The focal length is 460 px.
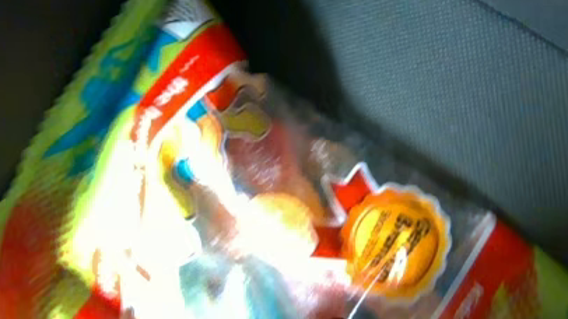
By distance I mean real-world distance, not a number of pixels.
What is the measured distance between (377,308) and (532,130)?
5.0cm

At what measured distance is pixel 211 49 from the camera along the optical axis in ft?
0.318

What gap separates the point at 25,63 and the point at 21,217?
0.033 metres

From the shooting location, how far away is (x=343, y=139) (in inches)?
3.95

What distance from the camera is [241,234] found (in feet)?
0.307

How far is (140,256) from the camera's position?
0.096 m

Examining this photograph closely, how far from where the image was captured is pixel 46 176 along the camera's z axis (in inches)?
3.77

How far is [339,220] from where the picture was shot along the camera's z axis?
3.65 inches

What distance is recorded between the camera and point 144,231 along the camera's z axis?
0.096 m

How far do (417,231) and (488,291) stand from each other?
0.019 meters

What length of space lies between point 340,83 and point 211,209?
41 millimetres

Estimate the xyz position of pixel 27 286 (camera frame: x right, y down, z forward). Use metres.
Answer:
(-0.053, 0.026, 0.096)

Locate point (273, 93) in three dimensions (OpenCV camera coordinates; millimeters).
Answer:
(-2, -14, 101)

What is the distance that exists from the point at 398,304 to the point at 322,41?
6.1 centimetres

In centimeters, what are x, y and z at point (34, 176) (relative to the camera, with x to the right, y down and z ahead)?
(-5.0, 0.4, 9.5)

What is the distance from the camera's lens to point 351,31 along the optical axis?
10.4 cm

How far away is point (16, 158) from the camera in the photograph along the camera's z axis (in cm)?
9.1

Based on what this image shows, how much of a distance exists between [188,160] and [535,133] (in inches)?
2.89
